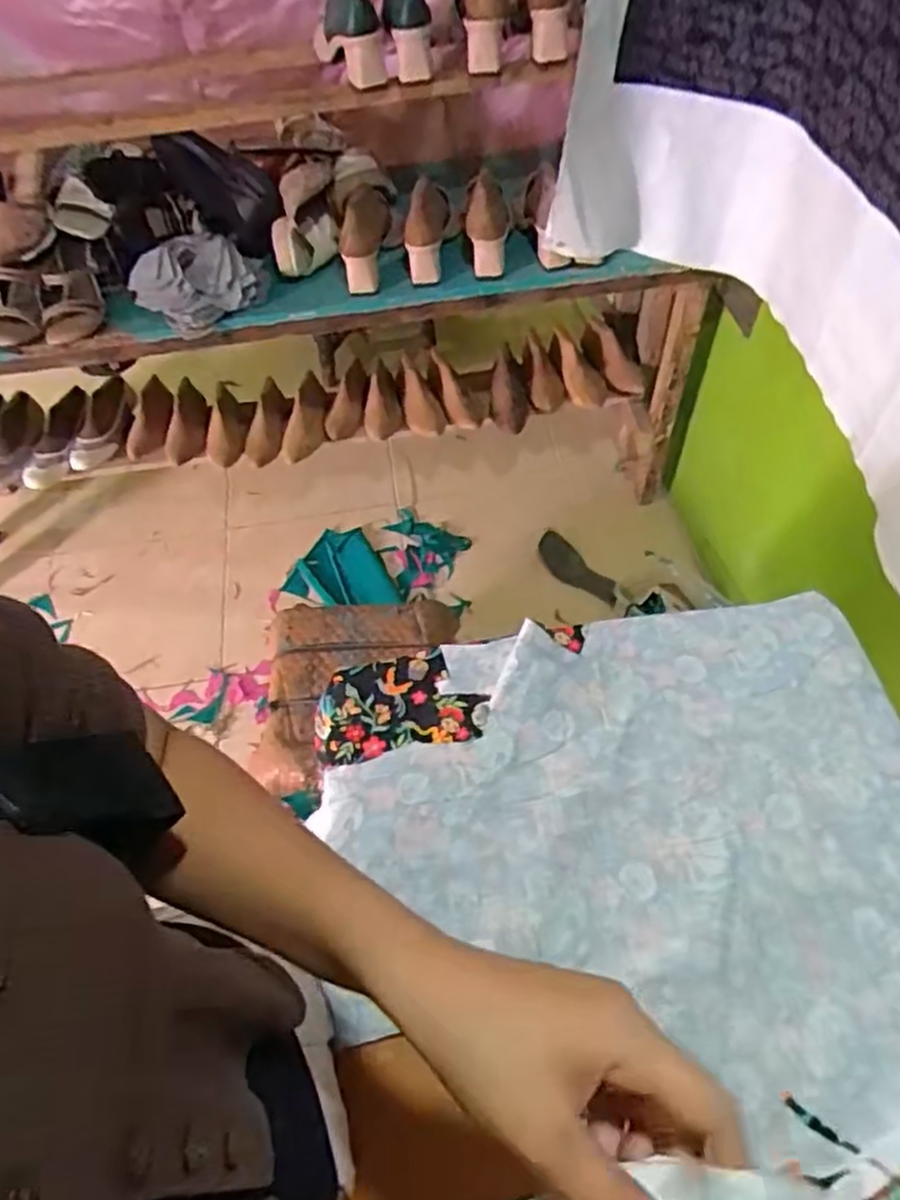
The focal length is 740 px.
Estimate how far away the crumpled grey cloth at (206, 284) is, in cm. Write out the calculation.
Opposite edges: (141, 307), (237, 249)
Actual span ≈ 17.9 cm
Apparent span = √((237 − 141)² + (307 − 249)²) = 112 px
Depth = focal length × actual span ÷ apparent span = 740 × 17.9 ÷ 112 = 118.3 cm
